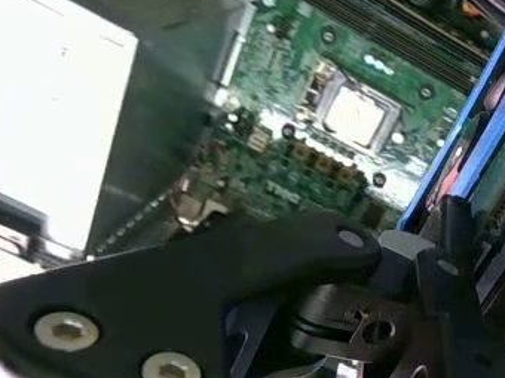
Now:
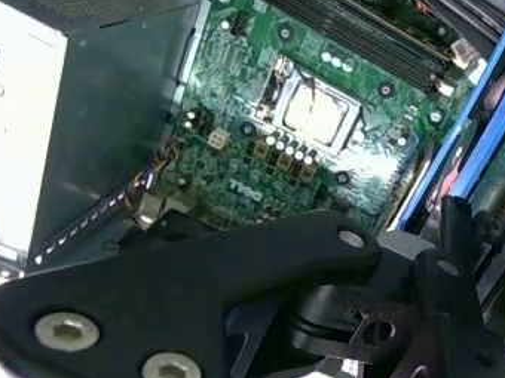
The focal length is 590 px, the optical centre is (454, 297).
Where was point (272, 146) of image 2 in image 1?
[311, 148]
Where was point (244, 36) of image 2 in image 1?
[287, 39]
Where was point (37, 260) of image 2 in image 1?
[89, 259]
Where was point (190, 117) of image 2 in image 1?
[231, 120]
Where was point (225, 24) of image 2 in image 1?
[270, 27]
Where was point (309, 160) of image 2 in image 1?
[348, 162]
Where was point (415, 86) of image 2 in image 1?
[455, 88]
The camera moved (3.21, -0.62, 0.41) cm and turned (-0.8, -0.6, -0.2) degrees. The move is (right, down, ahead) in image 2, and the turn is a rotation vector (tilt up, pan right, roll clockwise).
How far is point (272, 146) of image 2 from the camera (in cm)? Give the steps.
In image 1: (311, 148)
Lens distortion: small
Without the rotation = (311, 148) rotated by (0.8, 0.6, 0.2) degrees = (318, 139)
Disparity in x = 318 - 272 = 46 px
Pixels from centre = 318 - 454 = -136 px
Depth = (focal length * move right - pixels from centre * move ahead) / disparity = (590 * 3.21 - (-136) * 0.41) / 46 = (1893.9 - (-55.76)) / 46 = 1949.66 / 46 = 42.4 cm
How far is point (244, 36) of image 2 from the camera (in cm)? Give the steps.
In image 1: (287, 39)
Lens distortion: small
Without the rotation = (287, 39) rotated by (0.8, 0.6, 0.2) degrees = (294, 29)
Disparity in x = 294 - 244 = 50 px
Pixels from centre = 294 - 454 = -160 px
Depth = (focal length * move right - pixels from centre * move ahead) / disparity = (590 * 3.21 - (-160) * 0.41) / 50 = (1893.9 - (-65.6)) / 50 = 1959.5 / 50 = 39.2 cm
